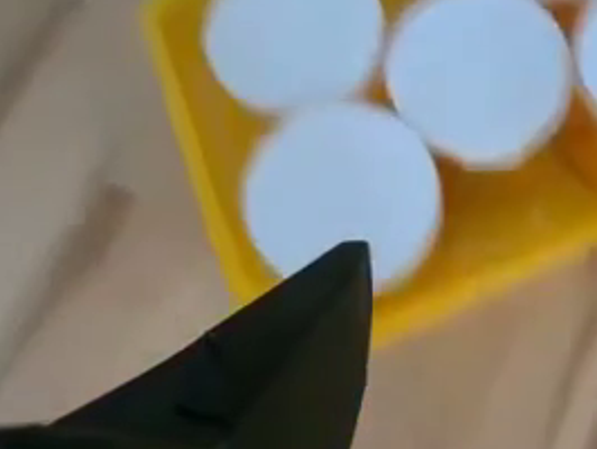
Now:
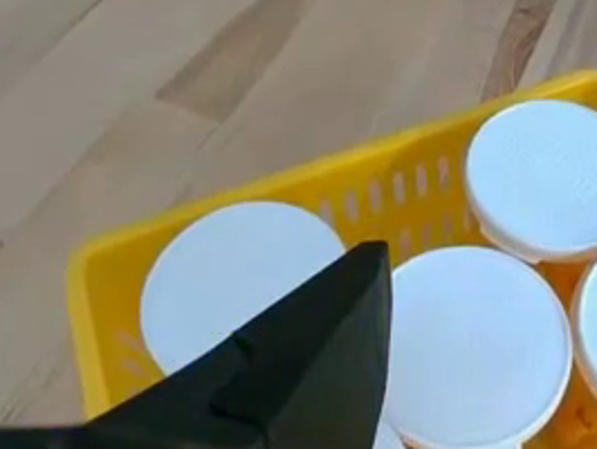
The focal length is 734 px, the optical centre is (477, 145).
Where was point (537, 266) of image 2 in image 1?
[543, 2]
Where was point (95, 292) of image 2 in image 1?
[168, 33]
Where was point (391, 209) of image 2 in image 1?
out of view
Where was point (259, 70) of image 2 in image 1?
out of view
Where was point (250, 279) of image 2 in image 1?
[295, 18]
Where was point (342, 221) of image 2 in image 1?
out of view
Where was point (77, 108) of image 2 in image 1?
out of view
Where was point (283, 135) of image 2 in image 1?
out of view
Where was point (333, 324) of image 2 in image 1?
on the gripper
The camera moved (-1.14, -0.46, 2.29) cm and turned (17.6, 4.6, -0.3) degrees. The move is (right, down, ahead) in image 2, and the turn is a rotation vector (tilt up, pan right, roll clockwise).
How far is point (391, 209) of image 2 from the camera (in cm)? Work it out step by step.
In image 1: out of view, so can't triangulate
Depth ≈ 20.5 cm
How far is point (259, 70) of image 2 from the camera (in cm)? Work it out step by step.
In image 1: out of view, so can't triangulate
Depth ≈ 28.3 cm
